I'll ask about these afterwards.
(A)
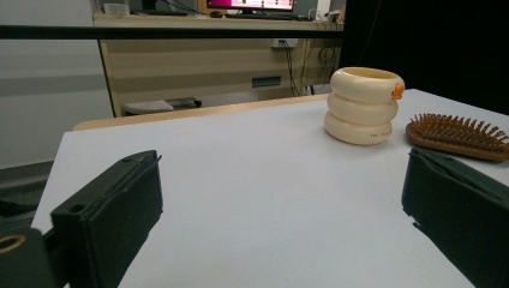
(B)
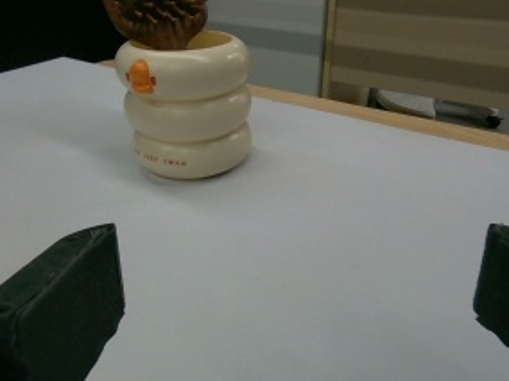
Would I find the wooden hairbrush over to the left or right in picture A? right
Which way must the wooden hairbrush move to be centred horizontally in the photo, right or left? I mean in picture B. right
